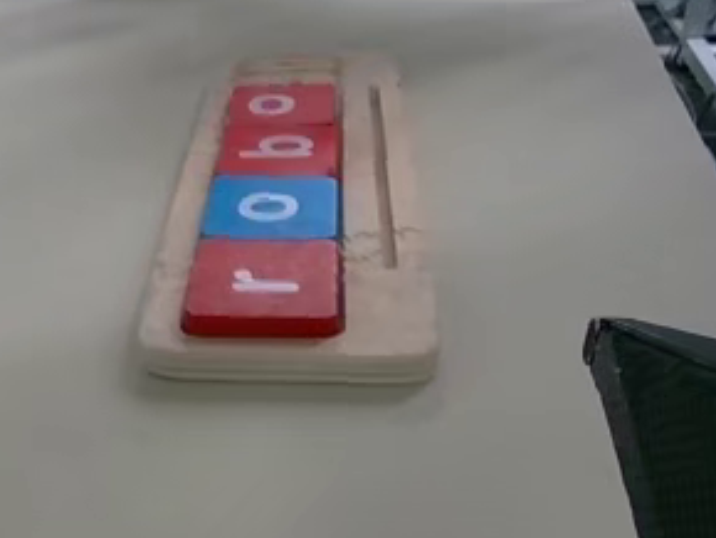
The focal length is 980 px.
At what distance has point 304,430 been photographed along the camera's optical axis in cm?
18.1

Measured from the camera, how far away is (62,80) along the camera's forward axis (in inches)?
12.80

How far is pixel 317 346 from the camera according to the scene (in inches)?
7.52

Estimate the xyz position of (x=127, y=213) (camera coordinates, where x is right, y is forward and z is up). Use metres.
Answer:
(-0.060, 0.249, 0.015)

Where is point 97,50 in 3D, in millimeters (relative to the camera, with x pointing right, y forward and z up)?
(-95, 346, 80)

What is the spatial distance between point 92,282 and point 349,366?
7.0cm

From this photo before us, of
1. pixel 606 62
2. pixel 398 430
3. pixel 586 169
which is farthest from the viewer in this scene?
pixel 606 62

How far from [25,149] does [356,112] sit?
98 mm

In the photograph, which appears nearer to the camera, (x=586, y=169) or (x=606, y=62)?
(x=586, y=169)

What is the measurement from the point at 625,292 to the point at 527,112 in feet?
0.31

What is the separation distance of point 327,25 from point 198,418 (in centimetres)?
21.2

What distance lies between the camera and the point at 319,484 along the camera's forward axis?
169mm

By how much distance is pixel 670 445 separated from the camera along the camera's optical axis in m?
0.09

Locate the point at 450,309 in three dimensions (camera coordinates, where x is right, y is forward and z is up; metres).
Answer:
(0.019, 0.215, -0.009)

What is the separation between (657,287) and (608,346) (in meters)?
0.13

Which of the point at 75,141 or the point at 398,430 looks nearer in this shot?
the point at 398,430

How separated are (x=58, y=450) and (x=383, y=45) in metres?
0.21

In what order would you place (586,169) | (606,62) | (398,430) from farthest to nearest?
(606,62) → (586,169) → (398,430)

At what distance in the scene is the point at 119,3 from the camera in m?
0.39

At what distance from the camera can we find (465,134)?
28.8cm

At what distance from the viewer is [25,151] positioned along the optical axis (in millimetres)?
280

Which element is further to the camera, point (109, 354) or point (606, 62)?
point (606, 62)

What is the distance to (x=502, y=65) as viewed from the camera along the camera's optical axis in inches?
12.99
